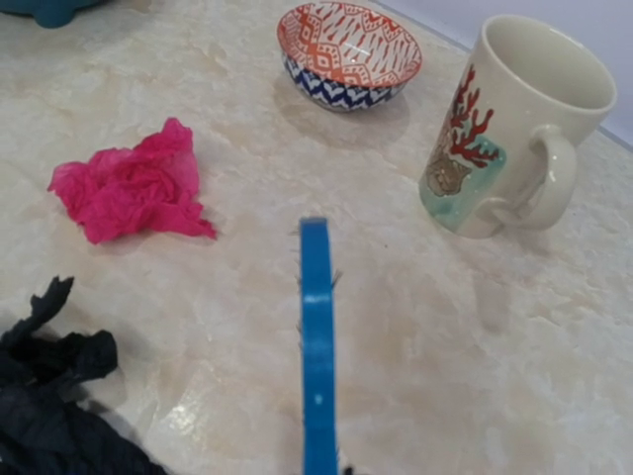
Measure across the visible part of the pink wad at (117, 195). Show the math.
Actual span ≈ 8.9 cm
Edge pixels: (66, 208), (198, 177)
Apparent span = sqrt((198 - 66)^2 + (208 - 177)^2) = 136 px
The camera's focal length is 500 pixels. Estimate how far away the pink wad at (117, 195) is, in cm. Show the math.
Distance = focal length * actual span / apparent span = 500 * 8.9 / 136 = 32.7 cm
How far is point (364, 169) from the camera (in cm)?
38.4
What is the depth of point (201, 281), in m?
0.306
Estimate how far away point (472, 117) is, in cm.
29.2
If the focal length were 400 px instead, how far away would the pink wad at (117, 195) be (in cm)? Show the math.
Distance = focal length * actual span / apparent span = 400 * 8.9 / 136 = 26.2 cm
